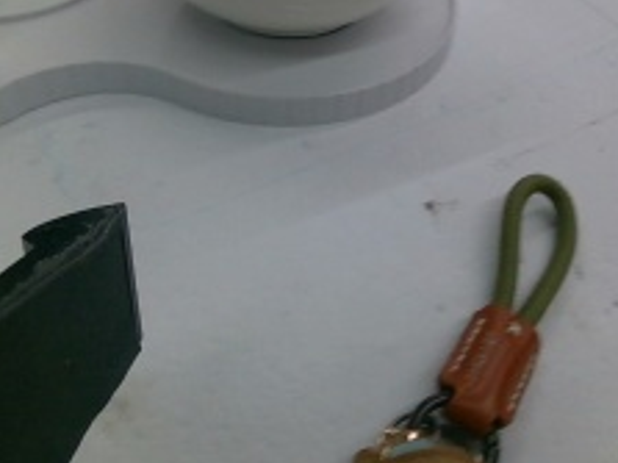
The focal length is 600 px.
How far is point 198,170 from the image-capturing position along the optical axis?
0.238 metres

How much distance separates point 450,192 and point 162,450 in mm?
136

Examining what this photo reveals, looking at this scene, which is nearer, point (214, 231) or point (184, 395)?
point (184, 395)

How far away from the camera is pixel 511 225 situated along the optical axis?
0.703 feet

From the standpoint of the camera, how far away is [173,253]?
0.215 m

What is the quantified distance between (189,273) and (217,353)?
3.2cm

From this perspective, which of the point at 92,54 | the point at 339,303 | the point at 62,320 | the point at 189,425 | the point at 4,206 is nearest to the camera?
the point at 62,320

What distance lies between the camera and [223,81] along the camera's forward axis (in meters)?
0.249

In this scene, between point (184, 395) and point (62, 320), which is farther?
point (184, 395)

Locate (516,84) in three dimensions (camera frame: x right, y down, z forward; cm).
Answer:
(9.8, -6.9, 27.4)

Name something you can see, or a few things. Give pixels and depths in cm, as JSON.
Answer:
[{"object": "olive-loop keychain", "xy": [497, 345], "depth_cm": 18.1}]

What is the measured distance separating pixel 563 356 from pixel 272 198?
0.384 ft

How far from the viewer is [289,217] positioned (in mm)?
225

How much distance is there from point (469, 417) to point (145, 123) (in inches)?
6.70

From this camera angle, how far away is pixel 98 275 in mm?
80

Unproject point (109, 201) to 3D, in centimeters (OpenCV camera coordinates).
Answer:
(-7.3, -1.2, 22.9)

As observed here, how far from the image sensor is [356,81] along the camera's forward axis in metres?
0.253

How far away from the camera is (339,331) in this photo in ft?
0.649
